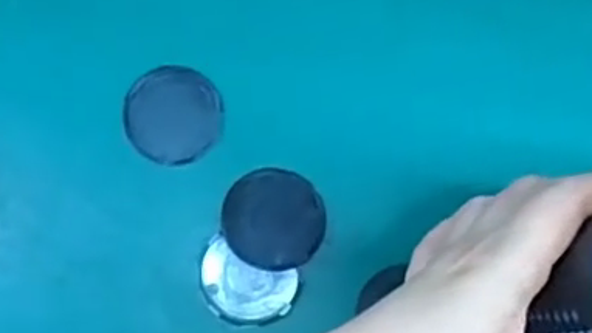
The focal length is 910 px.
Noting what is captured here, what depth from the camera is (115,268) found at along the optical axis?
0.461m

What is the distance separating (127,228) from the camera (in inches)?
18.31

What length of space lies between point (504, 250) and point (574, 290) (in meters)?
0.027

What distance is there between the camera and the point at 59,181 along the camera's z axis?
47.0 centimetres

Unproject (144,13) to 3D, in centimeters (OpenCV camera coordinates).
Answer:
(-8.2, -8.3, 49.0)

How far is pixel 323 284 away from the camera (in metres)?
0.457

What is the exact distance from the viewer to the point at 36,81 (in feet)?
1.596

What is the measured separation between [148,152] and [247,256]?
0.248 feet

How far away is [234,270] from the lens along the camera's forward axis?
454 millimetres

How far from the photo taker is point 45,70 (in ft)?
1.598

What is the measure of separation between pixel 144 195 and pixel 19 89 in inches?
3.68

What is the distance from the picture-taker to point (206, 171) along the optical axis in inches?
18.48

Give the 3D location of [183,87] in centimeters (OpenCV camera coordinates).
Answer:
(-5.8, -4.1, 47.1)

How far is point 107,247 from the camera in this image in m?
0.463

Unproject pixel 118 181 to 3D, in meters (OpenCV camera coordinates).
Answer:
(-0.092, 0.008, 0.469)

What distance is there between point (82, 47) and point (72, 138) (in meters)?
0.051
